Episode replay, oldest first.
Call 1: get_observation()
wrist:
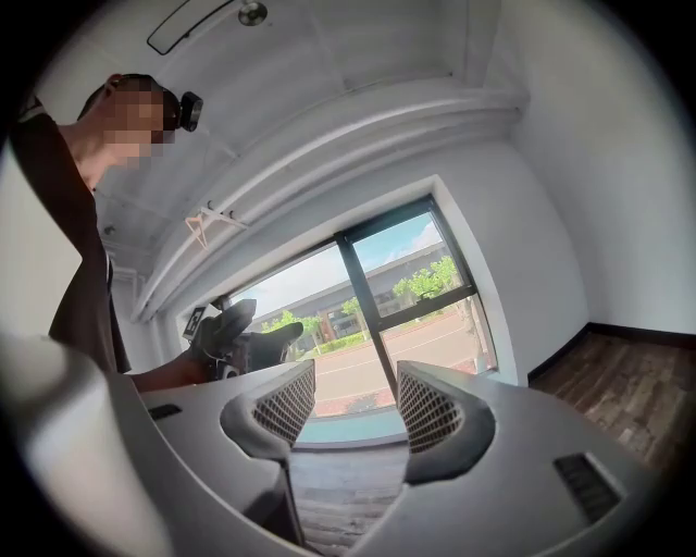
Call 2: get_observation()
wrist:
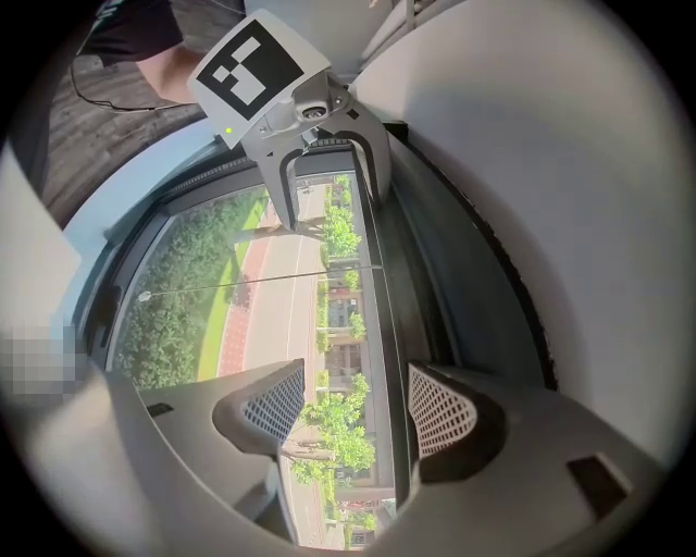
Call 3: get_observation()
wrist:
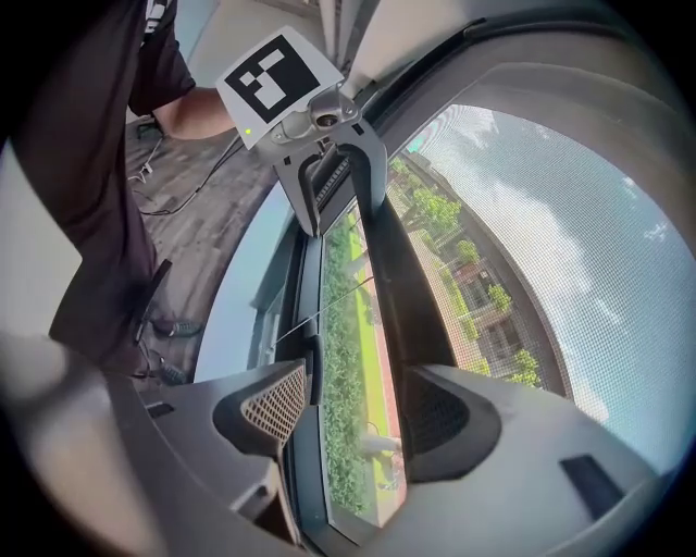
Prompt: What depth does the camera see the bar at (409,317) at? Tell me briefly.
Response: Somewhere near 0.12m.

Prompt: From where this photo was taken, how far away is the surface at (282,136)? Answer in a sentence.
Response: I'd estimate 0.11m.

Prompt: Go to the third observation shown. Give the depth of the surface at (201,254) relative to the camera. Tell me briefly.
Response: About 1.01m from the camera.

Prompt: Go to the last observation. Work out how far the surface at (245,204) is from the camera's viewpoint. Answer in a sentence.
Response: I'd estimate 1.52m.

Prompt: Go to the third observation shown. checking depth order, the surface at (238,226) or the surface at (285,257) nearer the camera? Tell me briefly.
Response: Should be the surface at (285,257).

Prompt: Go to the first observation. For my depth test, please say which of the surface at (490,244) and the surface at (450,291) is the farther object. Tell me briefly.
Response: Probably the surface at (450,291).

